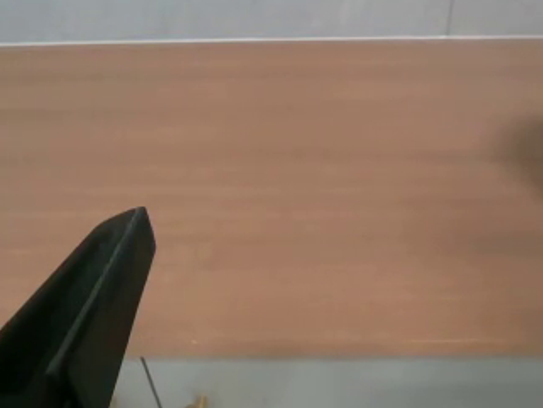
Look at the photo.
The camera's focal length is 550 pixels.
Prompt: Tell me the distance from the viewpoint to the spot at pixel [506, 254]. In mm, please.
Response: Around 466 millimetres.

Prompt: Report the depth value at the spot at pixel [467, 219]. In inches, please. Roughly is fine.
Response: The depth is 20 inches.

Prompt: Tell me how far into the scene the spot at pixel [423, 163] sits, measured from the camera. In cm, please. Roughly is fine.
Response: Maybe 59 centimetres.

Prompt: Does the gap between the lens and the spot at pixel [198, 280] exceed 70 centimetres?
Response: No

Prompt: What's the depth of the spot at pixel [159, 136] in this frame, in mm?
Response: Approximately 662 millimetres.

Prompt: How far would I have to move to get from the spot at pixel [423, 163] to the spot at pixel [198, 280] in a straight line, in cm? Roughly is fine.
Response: Approximately 28 centimetres.

